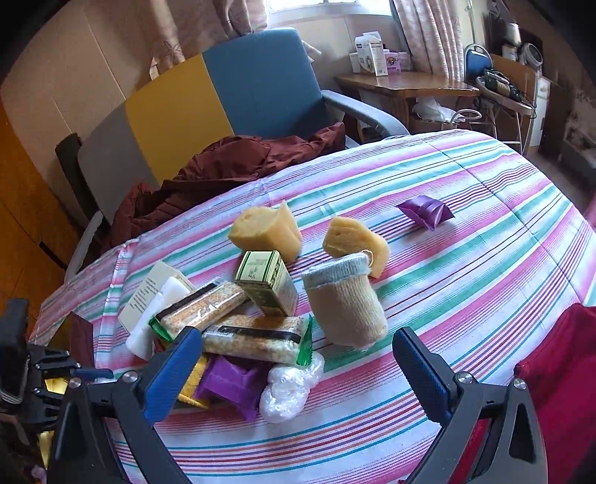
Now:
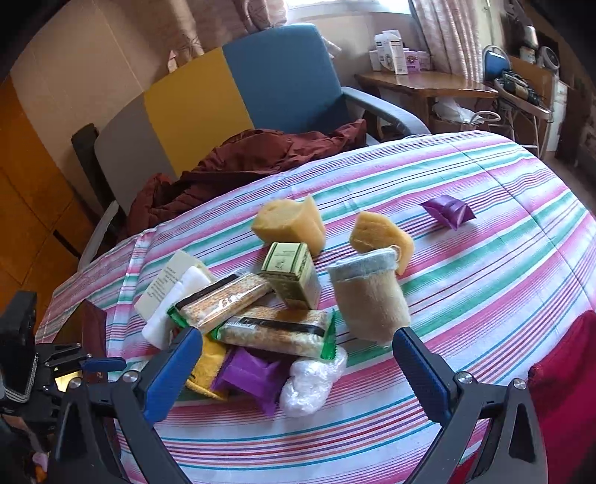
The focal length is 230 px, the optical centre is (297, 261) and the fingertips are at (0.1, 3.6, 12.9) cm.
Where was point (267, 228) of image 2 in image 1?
[243, 236]
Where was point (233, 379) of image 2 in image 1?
[214, 387]
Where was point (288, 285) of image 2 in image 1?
[262, 293]
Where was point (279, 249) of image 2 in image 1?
[253, 258]
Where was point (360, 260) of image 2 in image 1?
[331, 266]
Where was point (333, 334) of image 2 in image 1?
[309, 340]
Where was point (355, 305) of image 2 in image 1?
[327, 311]
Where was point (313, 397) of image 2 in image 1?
[291, 402]
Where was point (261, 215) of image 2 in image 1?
[238, 223]
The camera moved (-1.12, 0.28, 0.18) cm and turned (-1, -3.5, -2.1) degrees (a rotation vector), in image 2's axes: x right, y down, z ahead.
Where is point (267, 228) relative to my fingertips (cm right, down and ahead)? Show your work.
Match in image 1: (243, 236)
Lens distortion: small
With the camera's turn undone = (243, 236) rotated by (1, 3.5, 2.1) degrees = (259, 231)
Parallax in x = 259 - 267 = -8 px, too small to triangulate
Depth ~ 25.6 cm
Right of the camera = (x - centre x) * depth / focal length = (267 - 297) * 25.6 / 230 = -3.3 cm
Down from the camera = (y - centre y) * depth / focal length = (228 - 261) * 25.6 / 230 = -3.7 cm
Offset = (right, down, depth) - fingertips = (-3.3, -3.7, 25.6) - (0.1, 3.6, 12.9) = (-3.4, -7.3, 12.7) cm
Between the fingers? no
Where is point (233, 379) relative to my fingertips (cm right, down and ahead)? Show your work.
Match in image 1: (214, 387)
Lens distortion: too large to triangulate
Depth ~ 16.9 cm
Right of the camera ~ -5.3 cm
Down from the camera ~ 9.8 cm
Offset = (right, down, depth) - fingertips = (-5.3, 9.8, 16.9) - (0.1, 3.6, 12.9) = (-5.4, 6.2, 4.0) cm
Between the fingers? no
